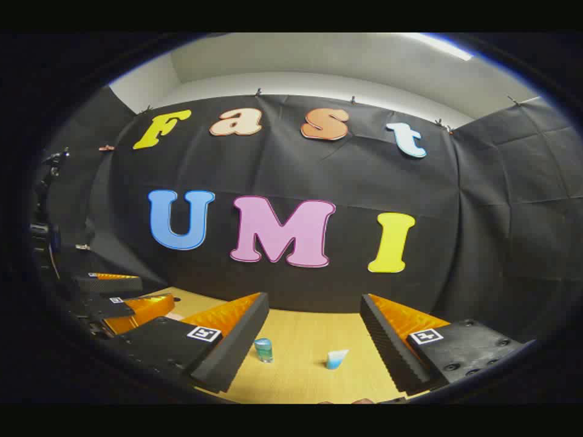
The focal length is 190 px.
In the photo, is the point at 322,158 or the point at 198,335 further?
the point at 322,158

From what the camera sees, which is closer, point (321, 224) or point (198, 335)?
point (198, 335)

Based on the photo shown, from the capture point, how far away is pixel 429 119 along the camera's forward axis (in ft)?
2.01

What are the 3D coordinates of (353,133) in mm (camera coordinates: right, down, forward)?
(234, -397, 629)

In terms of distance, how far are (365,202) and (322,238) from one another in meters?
0.22

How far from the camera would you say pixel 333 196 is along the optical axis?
639mm

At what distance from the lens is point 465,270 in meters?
0.50

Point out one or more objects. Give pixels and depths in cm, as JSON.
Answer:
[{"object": "small blue-and-white tube", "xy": [336, 359], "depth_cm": 31.8}]

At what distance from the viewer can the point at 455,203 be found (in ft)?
1.95

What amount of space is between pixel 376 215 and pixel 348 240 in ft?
0.49

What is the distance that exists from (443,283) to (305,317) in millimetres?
715

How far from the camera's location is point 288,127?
2.127ft

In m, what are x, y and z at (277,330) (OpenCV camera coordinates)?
(-0.068, 0.480, 0.576)

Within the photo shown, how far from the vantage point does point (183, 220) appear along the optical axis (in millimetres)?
696

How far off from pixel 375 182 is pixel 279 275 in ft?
1.76

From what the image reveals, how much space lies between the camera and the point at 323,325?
0.62m

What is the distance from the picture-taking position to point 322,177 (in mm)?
640
